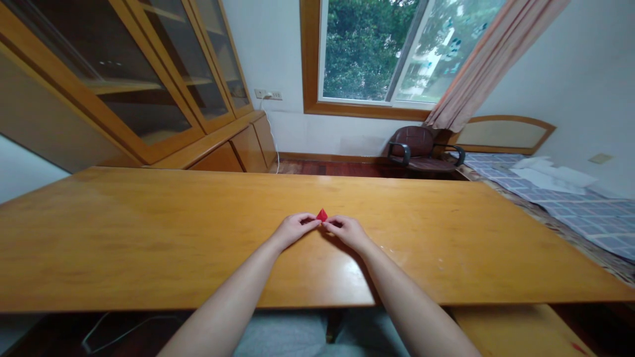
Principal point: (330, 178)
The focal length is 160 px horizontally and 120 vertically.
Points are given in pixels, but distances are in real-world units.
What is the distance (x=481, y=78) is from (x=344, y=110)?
1.141 meters

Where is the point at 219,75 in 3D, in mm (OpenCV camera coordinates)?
(-701, -867, 984)

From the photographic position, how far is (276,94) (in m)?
1.431

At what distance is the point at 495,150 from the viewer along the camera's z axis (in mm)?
1760

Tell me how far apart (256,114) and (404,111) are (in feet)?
4.723

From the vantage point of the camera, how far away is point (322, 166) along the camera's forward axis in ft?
6.282

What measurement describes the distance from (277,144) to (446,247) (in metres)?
1.853

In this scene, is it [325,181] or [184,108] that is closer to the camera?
[325,181]

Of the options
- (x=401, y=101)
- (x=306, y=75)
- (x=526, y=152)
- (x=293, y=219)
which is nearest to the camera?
(x=293, y=219)

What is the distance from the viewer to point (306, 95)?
1430 millimetres

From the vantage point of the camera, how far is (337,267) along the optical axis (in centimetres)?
35.9

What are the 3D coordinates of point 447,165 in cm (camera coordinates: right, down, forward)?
(111.8, -15.8, 148.0)

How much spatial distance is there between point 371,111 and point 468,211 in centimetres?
148.5

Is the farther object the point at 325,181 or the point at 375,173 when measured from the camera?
the point at 375,173

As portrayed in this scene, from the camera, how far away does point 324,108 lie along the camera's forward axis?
5.011 ft

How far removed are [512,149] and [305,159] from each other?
7.783ft

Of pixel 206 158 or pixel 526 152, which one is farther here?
pixel 526 152

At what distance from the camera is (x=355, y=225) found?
0.385 meters

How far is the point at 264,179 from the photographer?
60.1 centimetres

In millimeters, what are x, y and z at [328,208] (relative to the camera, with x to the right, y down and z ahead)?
(-6, 134, 514)

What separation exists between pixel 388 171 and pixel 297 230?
1.805m

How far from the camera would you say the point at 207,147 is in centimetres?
82.2

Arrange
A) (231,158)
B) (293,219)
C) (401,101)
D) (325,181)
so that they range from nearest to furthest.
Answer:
(293,219) → (325,181) → (231,158) → (401,101)
